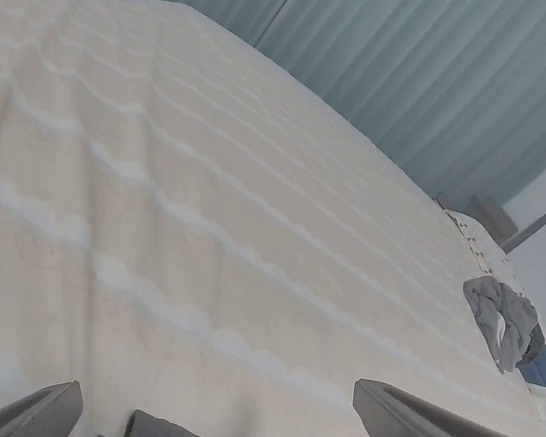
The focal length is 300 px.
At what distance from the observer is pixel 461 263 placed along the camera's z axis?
2.765ft

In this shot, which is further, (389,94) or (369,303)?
(389,94)

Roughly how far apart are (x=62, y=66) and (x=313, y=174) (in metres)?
0.339

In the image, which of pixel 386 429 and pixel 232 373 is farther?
pixel 232 373

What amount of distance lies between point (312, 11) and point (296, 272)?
137.3 centimetres

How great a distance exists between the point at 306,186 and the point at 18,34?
38.7cm

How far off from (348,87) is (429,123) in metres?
0.480

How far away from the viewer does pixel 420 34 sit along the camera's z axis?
1.232 metres

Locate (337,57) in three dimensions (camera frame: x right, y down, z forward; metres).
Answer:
(0.319, -0.745, 1.321)

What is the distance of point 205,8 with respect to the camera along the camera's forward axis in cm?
122.1

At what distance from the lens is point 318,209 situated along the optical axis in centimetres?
36.6

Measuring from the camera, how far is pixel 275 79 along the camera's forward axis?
79.6 centimetres

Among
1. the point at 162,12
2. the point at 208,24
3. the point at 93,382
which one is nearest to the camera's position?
the point at 93,382

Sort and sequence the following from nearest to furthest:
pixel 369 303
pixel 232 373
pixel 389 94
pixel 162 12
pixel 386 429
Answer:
pixel 386 429 < pixel 232 373 < pixel 369 303 < pixel 162 12 < pixel 389 94

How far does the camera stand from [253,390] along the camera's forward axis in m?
0.151

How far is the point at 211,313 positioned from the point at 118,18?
21.49 inches

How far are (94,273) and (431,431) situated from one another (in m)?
0.150

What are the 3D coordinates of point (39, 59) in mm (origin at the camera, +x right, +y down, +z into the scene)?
(-214, -160, 213)

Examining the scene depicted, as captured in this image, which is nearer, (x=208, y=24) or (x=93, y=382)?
(x=93, y=382)

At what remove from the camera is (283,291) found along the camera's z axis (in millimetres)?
224

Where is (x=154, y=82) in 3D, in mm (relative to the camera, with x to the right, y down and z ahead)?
(-131, -161, 313)

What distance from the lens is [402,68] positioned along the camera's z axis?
1.330 meters

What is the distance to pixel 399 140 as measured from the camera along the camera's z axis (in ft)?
5.090
